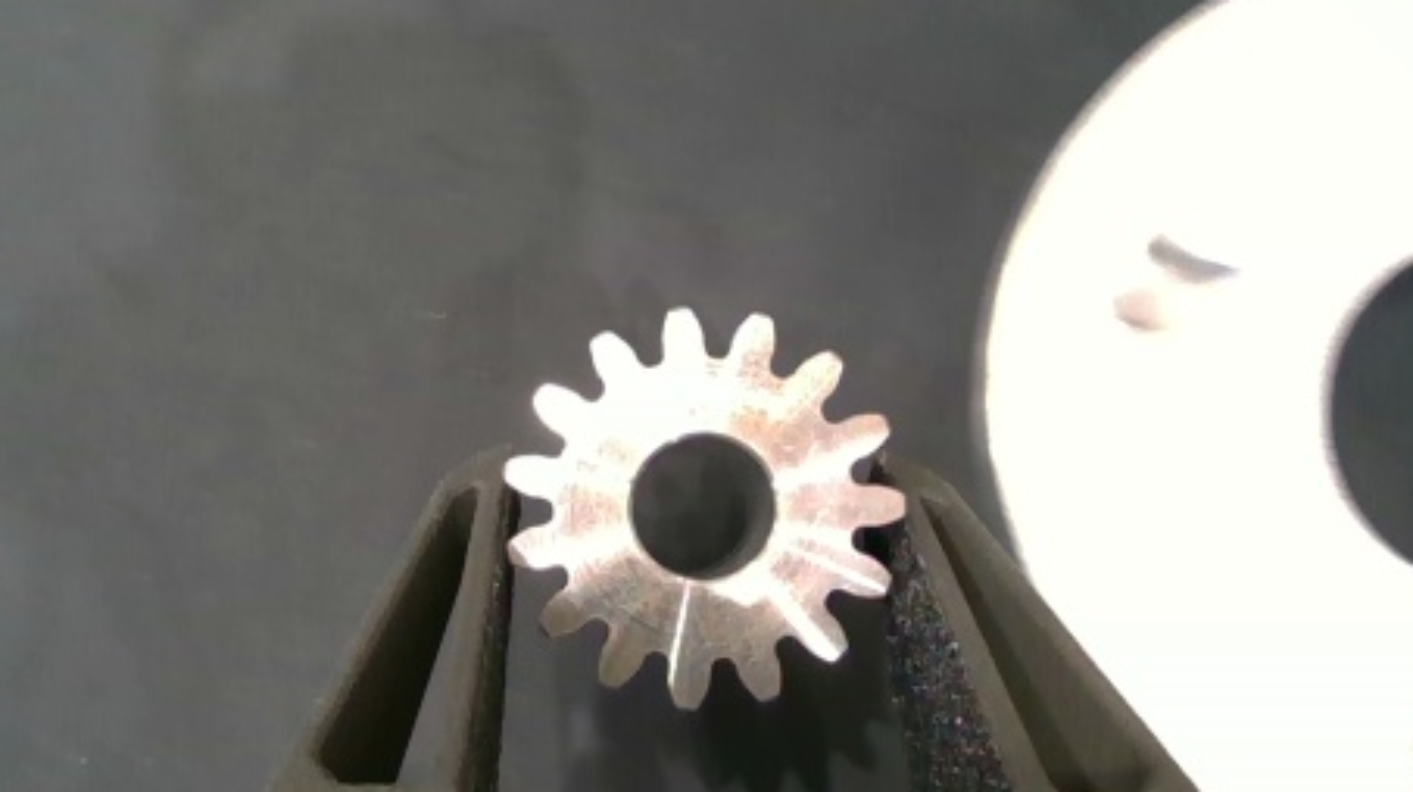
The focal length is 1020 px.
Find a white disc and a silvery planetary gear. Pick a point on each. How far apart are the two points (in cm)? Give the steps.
White disc: pixel (1349, 126), depth ≈ 14.8 cm
Silvery planetary gear: pixel (706, 441), depth ≈ 11.5 cm
Gap across the image ≈ 11.0 cm
Depth gap = 14.8 - 11.5 = 3.3 cm
Straight-line distance = √(gap across the image² + depth gap²) = √(11.0² + 3.3²) = 11.5 cm
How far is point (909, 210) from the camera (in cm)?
15.4
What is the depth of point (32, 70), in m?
0.16
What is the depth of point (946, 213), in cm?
15.4
